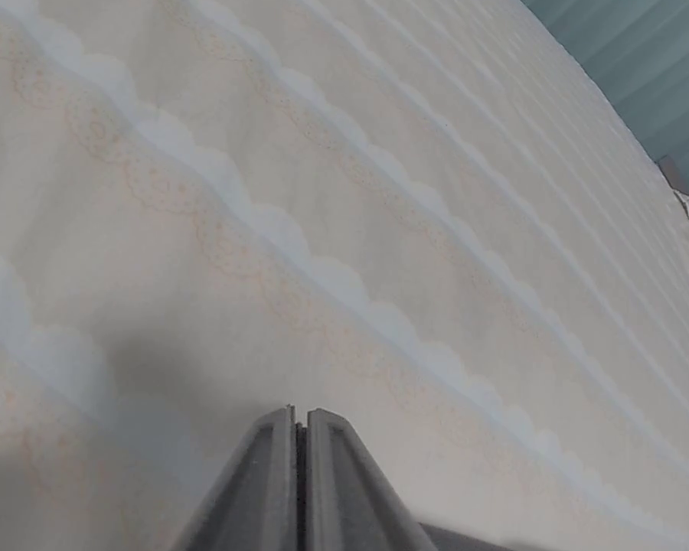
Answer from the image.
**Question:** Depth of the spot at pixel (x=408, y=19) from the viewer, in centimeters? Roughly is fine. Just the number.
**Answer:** 29

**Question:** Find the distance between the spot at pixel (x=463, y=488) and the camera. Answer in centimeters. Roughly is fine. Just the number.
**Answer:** 15

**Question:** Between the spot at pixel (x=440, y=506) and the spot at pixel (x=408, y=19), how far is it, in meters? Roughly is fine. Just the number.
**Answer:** 0.34

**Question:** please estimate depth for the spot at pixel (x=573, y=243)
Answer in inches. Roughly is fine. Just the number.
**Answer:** 12

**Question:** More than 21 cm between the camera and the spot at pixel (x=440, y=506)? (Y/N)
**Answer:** N

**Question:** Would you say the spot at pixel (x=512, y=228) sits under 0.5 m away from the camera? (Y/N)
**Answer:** Y

